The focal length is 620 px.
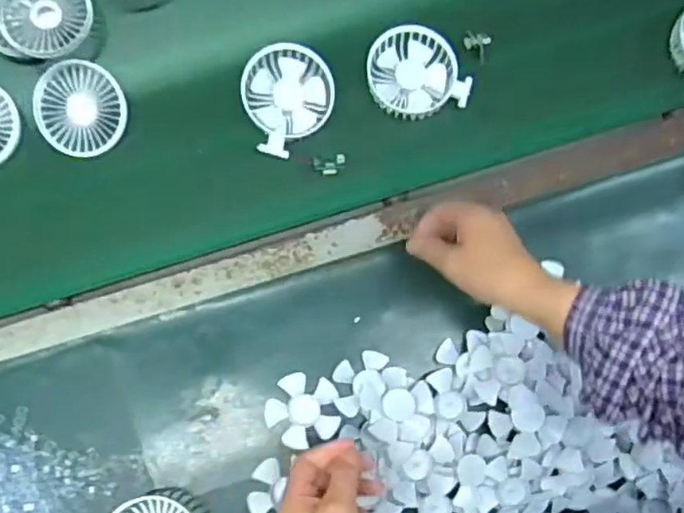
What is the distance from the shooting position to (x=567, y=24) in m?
0.68

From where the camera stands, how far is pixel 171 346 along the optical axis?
23.98 inches

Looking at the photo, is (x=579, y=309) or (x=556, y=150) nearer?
(x=579, y=309)

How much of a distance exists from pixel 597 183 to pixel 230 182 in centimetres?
38.7

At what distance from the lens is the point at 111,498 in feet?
1.89

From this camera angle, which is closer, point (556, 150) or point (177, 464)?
point (177, 464)

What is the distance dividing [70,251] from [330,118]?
11.84 inches

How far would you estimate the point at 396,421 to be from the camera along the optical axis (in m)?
0.57

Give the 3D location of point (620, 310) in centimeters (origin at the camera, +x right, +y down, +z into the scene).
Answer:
(19.6, 3.9, 42.6)

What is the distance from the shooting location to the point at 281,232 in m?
0.65

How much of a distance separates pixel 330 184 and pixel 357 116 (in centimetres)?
7.3

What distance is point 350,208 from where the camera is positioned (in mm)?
656

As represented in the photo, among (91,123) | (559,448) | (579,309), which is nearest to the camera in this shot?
(579,309)

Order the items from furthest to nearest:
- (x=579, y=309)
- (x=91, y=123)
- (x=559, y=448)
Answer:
1. (x=91, y=123)
2. (x=559, y=448)
3. (x=579, y=309)

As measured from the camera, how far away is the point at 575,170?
0.68 meters

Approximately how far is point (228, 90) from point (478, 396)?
39.1 centimetres

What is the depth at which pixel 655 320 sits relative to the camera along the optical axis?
407 mm

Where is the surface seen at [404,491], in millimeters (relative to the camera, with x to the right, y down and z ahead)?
(60, 226, 567)

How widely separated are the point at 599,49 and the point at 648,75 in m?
0.06

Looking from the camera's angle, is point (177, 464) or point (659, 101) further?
point (659, 101)

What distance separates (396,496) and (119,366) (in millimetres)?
294

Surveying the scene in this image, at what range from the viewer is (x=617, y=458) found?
1.906 feet

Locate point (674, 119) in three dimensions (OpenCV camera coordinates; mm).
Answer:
(367, -146, 693)
